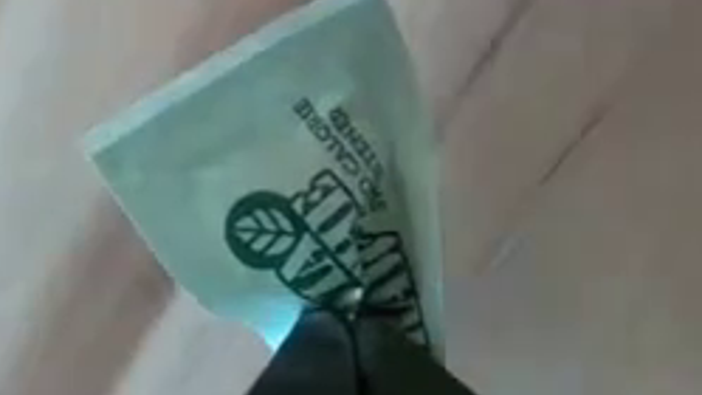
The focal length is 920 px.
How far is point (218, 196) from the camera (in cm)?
10.9
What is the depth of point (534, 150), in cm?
10.6
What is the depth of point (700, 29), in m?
0.097
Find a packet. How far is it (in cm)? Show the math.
Position in the image: (294, 201)
Edges: (178, 287), (433, 147)
Apparent size = √((433 − 178)² + (287 − 147)²) = 291 px
Physical size ≈ 3.5 cm
Depth = focal length × physical size / apparent size = 920 × 3.5 / 291 = 11.1 cm
